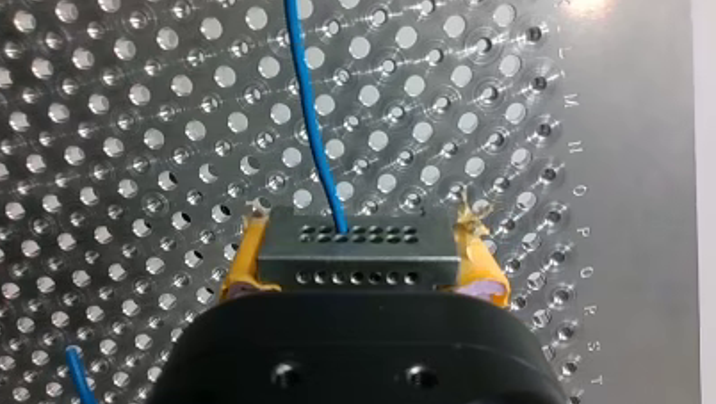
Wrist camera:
> From where this photo was taken, how far away is point (556, 66)? In inches, please. Just the number.
8.8
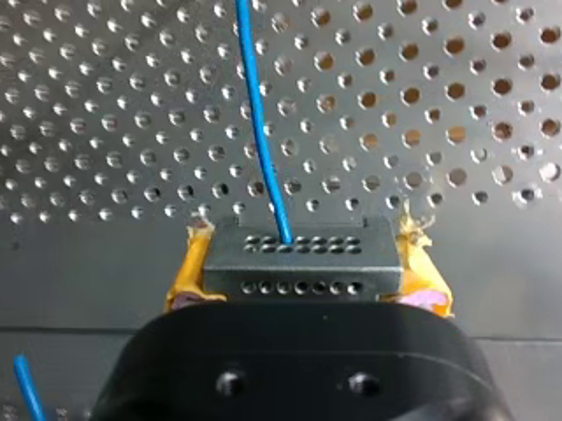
> From where this photo was taken, how far away is the dark grey rectangular connector near (299, 274)? In inches, please. Just the number.
4.3
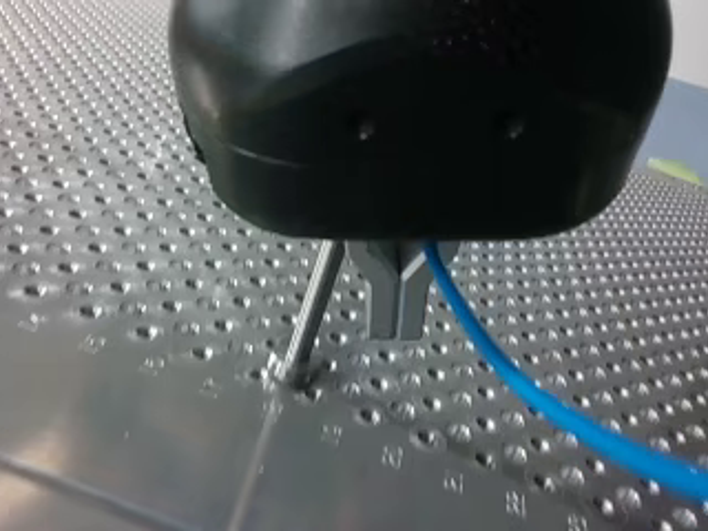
> From where this photo was taken, how far away is point (5, 498)? In inches, please. Just the number.
6.1
